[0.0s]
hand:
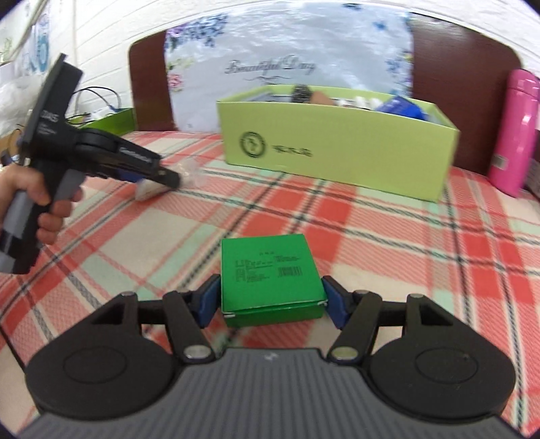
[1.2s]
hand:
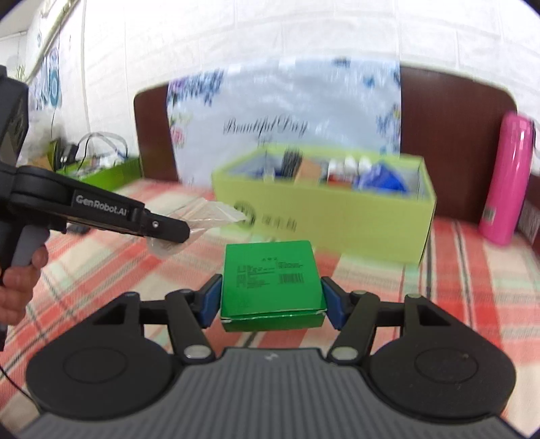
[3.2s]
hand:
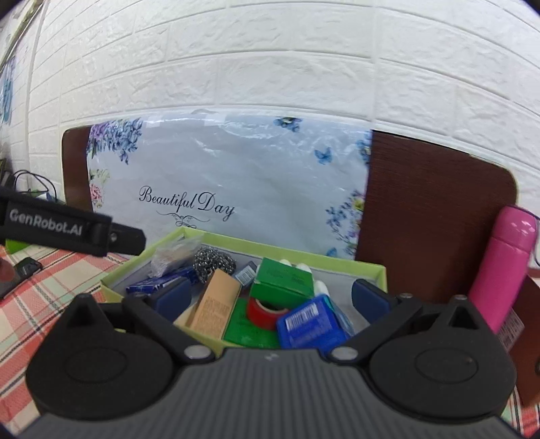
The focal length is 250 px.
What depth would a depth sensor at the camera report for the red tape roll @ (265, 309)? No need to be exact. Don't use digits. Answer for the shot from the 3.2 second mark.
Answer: twenty-three centimetres
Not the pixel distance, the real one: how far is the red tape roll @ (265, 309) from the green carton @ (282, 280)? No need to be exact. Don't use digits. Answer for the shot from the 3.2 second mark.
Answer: three centimetres
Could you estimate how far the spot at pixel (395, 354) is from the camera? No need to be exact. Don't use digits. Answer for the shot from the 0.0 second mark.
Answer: five centimetres
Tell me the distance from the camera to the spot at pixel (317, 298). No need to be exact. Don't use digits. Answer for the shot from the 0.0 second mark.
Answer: twelve centimetres
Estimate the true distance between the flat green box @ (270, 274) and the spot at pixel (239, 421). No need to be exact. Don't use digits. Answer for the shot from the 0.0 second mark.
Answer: ten centimetres
